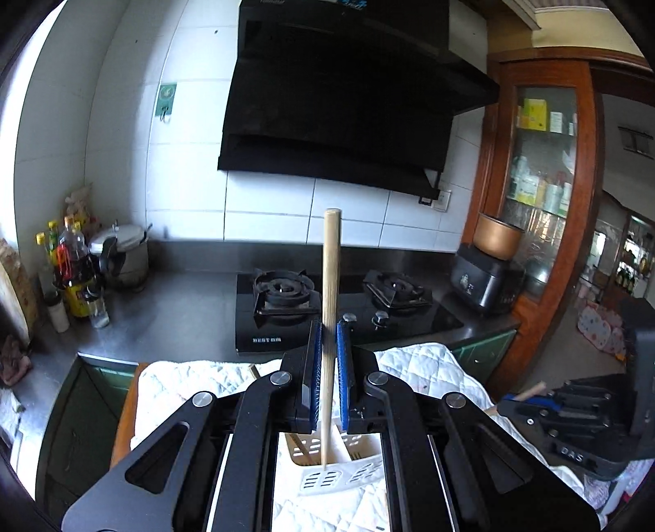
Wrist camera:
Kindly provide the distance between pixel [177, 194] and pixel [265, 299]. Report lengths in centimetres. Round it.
52
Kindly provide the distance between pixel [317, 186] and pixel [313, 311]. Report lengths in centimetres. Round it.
47
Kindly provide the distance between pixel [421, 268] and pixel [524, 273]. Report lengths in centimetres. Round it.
52
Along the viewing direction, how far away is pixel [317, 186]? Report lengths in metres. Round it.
0.93
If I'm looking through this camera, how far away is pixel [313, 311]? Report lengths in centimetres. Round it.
75
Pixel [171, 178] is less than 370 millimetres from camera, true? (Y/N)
N.
